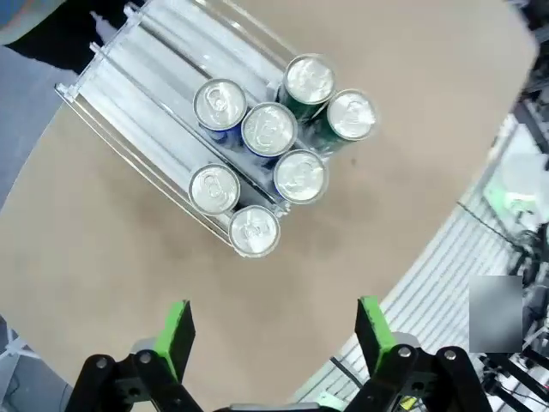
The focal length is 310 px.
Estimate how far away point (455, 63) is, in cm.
44.2
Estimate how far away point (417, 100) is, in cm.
44.1
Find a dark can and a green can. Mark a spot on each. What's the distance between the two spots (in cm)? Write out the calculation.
Dark can: at (220, 105), depth ≈ 27.9 cm
Green can: at (307, 86), depth ≈ 28.3 cm
Offset across the image ≈ 8.6 cm
Depth offset = 28.3 − 27.9 = 0.4 cm
Total distance = √(offset across the image² + depth offset²) = √(8.6² + 0.4²) = 8.6 cm
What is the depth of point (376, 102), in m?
0.43
